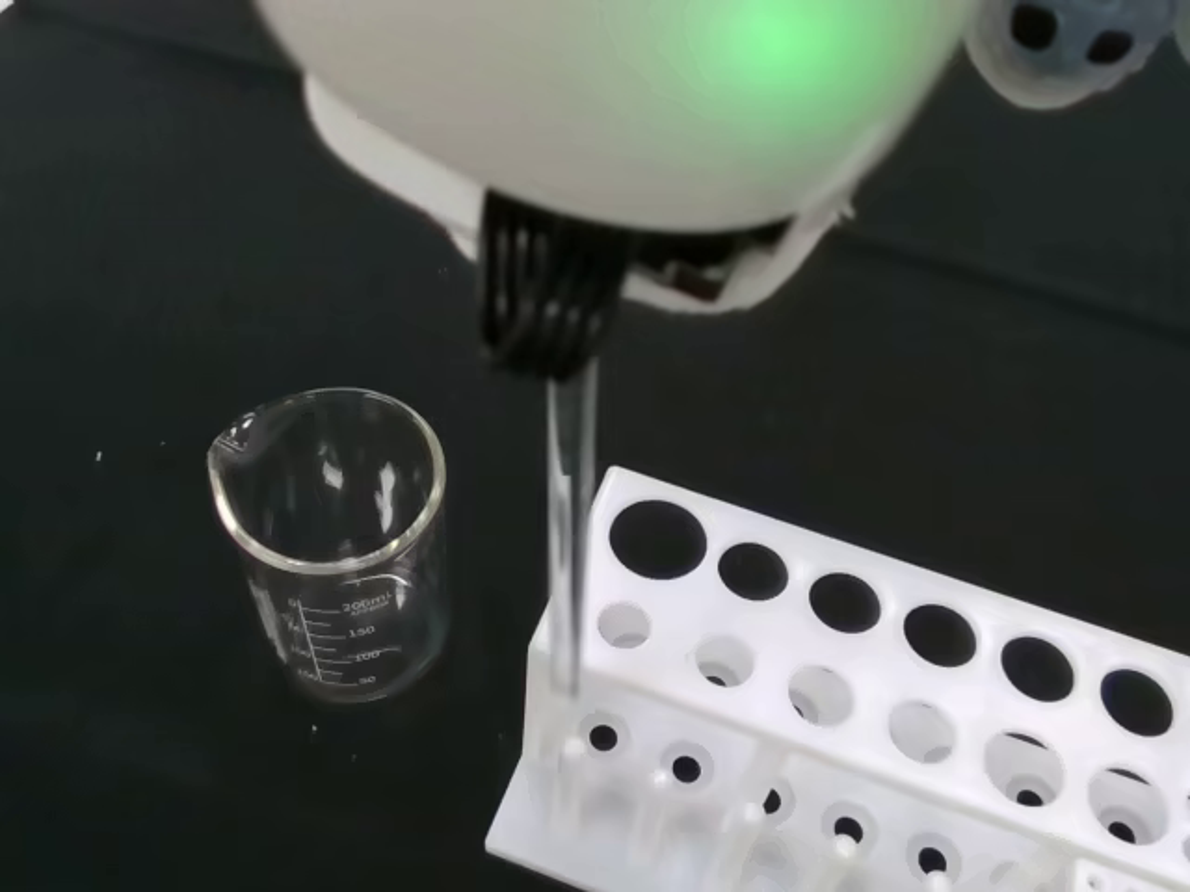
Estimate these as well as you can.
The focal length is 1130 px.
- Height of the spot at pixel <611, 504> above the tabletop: 0.088 m
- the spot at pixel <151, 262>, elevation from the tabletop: 0.000 m
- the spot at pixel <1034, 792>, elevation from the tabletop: 0.081 m
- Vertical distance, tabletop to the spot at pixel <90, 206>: 0.000 m
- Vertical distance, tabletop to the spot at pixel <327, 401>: 0.094 m
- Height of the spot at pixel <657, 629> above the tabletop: 0.089 m
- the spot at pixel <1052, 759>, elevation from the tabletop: 0.085 m
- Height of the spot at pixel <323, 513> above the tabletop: 0.051 m
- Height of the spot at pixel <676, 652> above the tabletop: 0.088 m
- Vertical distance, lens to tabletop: 0.381 m
